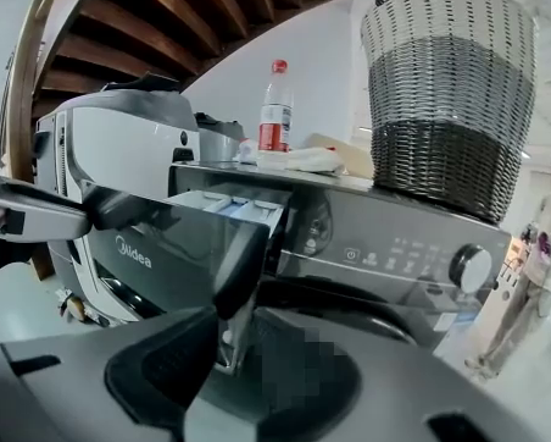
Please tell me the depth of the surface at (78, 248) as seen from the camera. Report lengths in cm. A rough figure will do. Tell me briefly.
40 centimetres or so.
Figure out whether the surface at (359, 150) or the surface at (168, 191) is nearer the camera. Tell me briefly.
The surface at (168, 191) is closest.
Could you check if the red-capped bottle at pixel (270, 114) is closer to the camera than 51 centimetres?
yes
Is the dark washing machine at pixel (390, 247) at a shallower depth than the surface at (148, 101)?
yes
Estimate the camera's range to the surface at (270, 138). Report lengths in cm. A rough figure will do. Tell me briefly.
Close to 34 centimetres.
